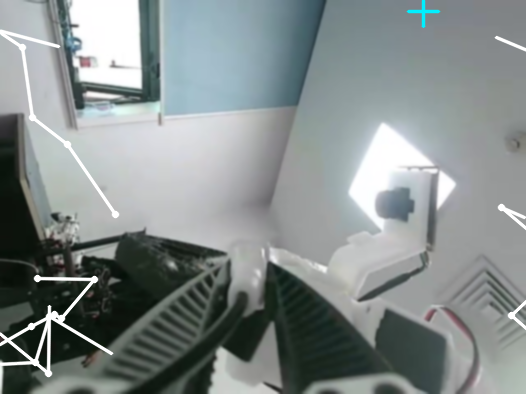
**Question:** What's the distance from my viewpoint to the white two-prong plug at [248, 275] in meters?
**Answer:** 0.12

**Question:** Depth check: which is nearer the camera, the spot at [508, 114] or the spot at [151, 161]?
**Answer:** spot at [508, 114]

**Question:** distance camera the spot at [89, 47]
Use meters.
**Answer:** 1.99

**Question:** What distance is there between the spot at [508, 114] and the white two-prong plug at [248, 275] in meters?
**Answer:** 1.74

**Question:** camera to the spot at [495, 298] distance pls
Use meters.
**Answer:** 1.71

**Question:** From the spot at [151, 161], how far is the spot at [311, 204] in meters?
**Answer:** 1.24

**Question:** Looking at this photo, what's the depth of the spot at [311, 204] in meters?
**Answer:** 2.90

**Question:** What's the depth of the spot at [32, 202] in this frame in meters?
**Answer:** 1.85

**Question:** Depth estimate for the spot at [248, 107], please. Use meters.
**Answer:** 2.63

